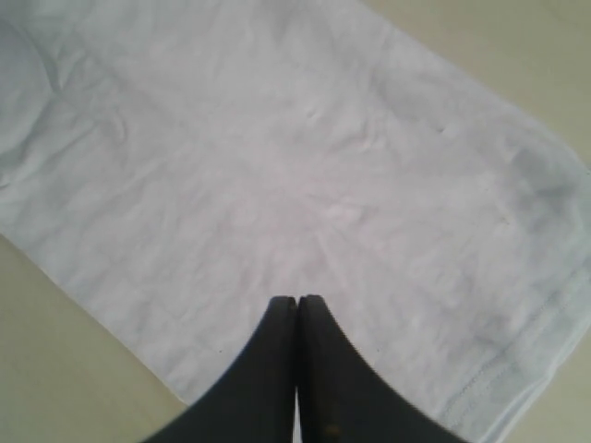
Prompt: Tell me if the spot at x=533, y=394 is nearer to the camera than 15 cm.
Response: No.

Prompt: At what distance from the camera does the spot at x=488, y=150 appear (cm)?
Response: 24.4

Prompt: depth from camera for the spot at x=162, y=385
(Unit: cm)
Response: 24.4

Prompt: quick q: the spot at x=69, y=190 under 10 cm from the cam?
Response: No.

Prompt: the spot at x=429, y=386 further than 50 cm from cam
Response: No.

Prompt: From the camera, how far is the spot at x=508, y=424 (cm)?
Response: 23.0

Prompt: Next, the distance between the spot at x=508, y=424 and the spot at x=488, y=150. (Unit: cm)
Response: 13.9

